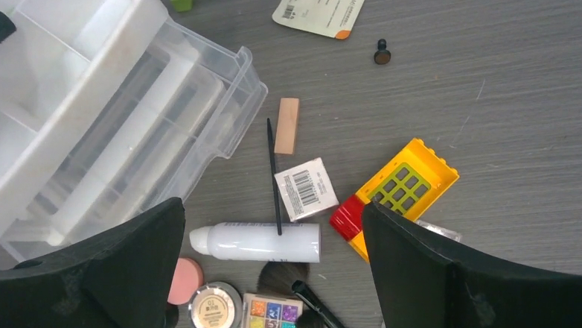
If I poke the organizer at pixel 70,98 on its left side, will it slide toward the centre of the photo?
Yes
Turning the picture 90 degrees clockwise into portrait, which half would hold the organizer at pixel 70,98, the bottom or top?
Top
